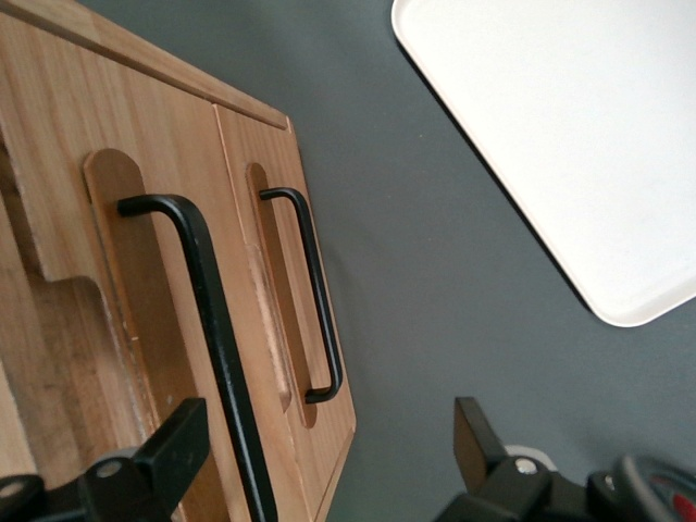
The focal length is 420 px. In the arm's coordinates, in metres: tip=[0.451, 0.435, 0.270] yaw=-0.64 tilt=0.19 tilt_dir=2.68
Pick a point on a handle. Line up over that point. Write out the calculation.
Handle: at (187, 218)
Where the gripper would land: (398, 267)
Error right in the image ≈ -0.058 m
Error up in the image ≈ 0.069 m
Image right, in the arm's axes = (cos(yaw), sin(yaw)) = (cos(-0.64), sin(-0.64)) = (0.802, -0.597)
Image up, in the arm's axes = (-sin(yaw), cos(yaw)) = (0.597, 0.802)
Move = error right × image right + error up × image up = -0.058 × (0.802, -0.597) + 0.069 × (0.597, 0.802) = (-0.005, 0.090) m
New position = tip + move = (0.451, 0.435) + (-0.005, 0.090) = (0.446, 0.525) m
Length of the move = √((-0.005)² + 0.090²) = 0.090 m
Already lined up (within 0.02 m)? 0.090 ≥ 0.02, so no
